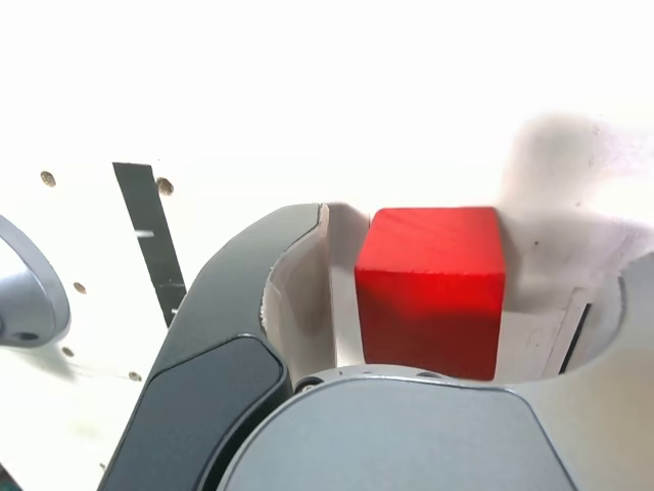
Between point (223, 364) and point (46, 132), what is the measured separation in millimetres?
162

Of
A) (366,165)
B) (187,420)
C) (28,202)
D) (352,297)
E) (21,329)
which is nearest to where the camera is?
(187,420)

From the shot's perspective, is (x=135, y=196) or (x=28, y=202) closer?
(x=135, y=196)

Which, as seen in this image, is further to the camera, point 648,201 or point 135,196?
point 135,196

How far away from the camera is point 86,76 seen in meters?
0.153

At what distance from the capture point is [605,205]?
4.91 inches

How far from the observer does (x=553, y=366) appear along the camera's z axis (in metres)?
0.161

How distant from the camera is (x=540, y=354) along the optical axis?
0.160 metres

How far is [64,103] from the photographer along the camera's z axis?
162 mm

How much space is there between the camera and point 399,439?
0.053 m

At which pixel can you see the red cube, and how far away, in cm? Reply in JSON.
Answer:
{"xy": [431, 289], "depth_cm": 10.9}

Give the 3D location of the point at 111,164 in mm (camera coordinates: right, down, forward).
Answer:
(-92, -35, 171)

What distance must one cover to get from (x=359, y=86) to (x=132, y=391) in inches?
9.73

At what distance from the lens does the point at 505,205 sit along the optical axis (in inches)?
5.25

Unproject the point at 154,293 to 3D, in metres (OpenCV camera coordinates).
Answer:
(-0.088, 0.024, 0.207)

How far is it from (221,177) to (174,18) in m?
0.056

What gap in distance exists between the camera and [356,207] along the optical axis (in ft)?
0.491

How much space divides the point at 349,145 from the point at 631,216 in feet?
0.303
